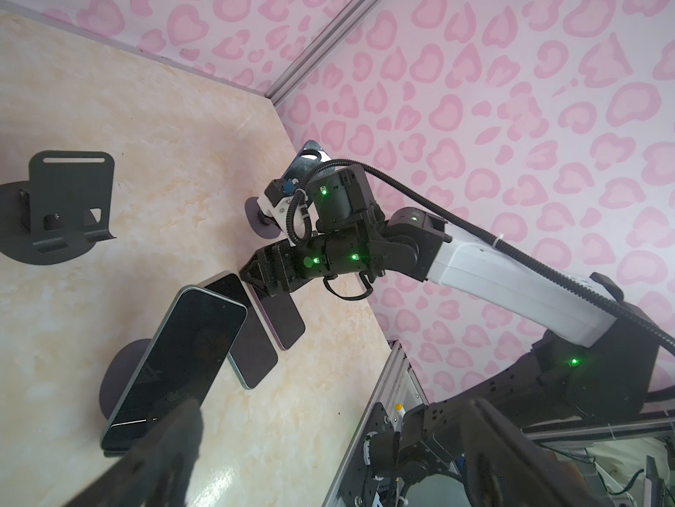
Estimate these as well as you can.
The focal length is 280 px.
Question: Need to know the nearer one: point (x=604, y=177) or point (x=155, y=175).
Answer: point (x=155, y=175)

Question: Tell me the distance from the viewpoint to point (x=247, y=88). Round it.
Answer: 71 cm

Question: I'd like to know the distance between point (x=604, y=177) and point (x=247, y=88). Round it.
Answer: 80 cm

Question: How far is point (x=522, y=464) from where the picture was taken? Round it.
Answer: 7 cm

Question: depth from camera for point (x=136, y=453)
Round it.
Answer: 7 cm

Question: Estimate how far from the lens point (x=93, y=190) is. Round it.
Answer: 25 cm

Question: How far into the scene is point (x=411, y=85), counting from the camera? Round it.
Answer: 66 cm

